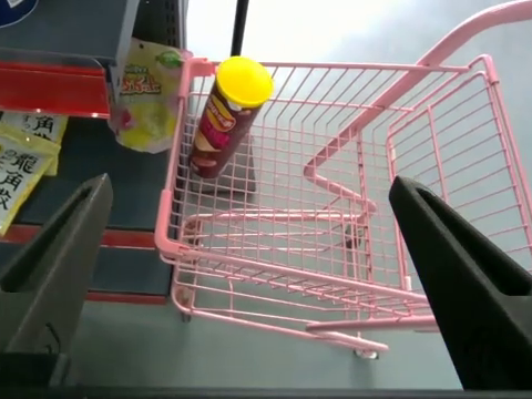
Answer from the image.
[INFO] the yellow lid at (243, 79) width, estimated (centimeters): 6.8
